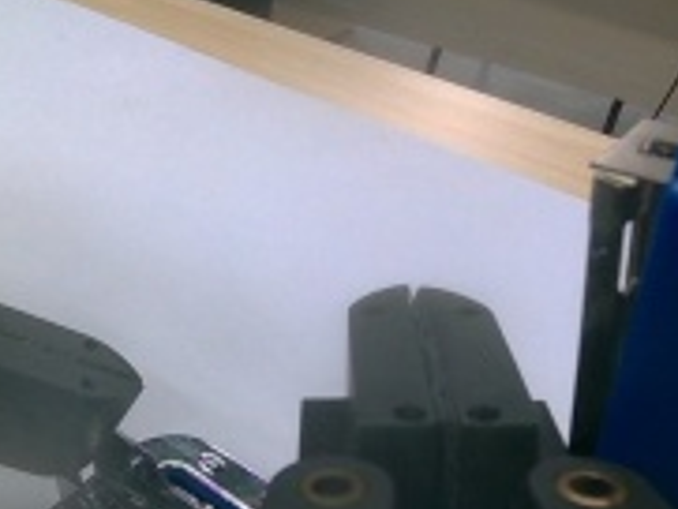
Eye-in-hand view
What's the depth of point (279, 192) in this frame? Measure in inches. 11.7
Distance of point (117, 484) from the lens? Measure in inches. 6.4
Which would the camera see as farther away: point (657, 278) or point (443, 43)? point (443, 43)
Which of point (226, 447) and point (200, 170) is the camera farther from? point (200, 170)
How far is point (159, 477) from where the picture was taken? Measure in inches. 6.6
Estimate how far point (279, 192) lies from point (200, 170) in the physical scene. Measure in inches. 1.3
